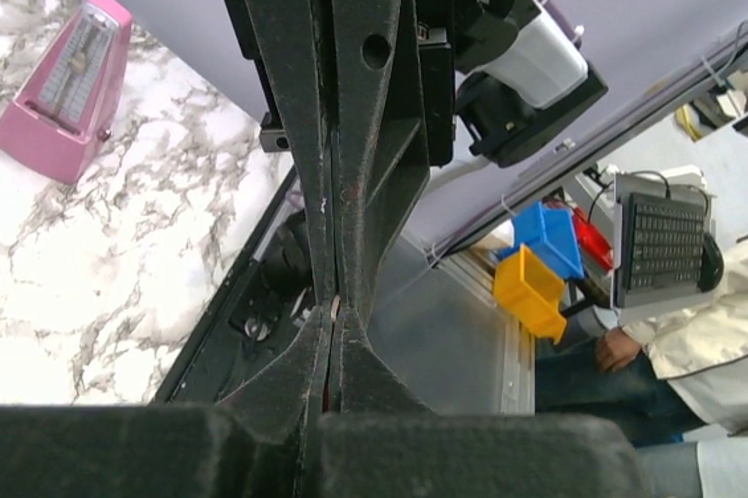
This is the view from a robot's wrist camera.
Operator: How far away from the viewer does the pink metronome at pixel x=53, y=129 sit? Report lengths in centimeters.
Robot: 53.6
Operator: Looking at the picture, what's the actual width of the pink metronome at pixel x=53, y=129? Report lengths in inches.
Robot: 3.8
